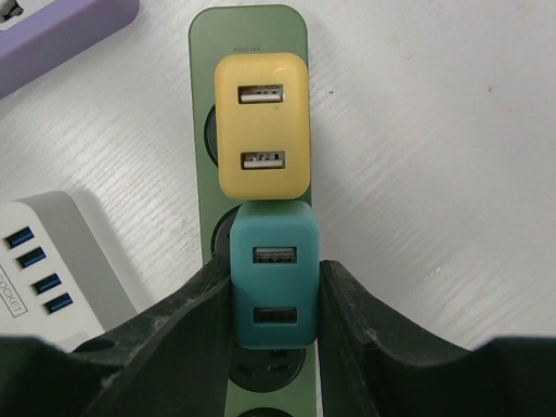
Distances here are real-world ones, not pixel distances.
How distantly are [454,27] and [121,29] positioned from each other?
146 mm

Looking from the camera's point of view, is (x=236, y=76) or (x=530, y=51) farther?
(x=530, y=51)

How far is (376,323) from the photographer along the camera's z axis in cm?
8.5

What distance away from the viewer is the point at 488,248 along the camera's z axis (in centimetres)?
19.8

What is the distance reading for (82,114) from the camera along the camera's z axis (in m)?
0.193

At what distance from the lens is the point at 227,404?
0.181 m

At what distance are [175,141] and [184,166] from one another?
0.012 metres

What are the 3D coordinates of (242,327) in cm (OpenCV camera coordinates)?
(-1.0, 3.4, 12.3)

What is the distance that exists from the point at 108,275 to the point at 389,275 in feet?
0.432

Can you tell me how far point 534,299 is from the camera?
0.201 metres

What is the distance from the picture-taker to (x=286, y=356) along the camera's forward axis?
175 mm

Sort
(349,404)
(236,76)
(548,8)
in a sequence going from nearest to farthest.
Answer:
(349,404) → (236,76) → (548,8)

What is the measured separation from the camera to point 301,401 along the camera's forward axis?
0.593 feet

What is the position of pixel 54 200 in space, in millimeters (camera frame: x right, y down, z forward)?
(-98, -3, 186)

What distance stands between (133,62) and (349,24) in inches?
3.80

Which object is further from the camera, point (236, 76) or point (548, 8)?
point (548, 8)

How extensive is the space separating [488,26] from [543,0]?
1.01 inches

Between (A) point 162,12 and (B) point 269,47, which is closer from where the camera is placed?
(B) point 269,47

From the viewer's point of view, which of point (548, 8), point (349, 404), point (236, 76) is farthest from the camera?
point (548, 8)

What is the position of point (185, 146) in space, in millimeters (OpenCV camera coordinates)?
(-42, -28, 194)

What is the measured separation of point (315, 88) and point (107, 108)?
94 mm

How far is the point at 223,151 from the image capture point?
11.8 centimetres

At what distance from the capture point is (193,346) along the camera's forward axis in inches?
3.24
